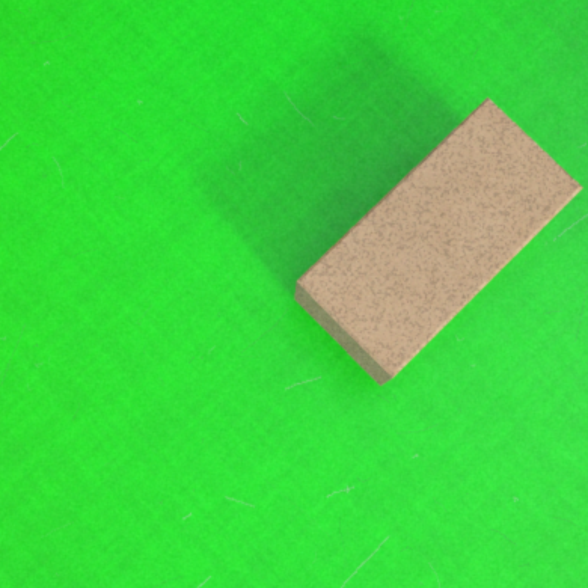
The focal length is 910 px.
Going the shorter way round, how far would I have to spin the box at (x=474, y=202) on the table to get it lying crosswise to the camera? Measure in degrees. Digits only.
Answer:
44
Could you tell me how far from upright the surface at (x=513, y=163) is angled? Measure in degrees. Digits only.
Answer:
90
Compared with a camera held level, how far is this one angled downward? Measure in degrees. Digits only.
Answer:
80
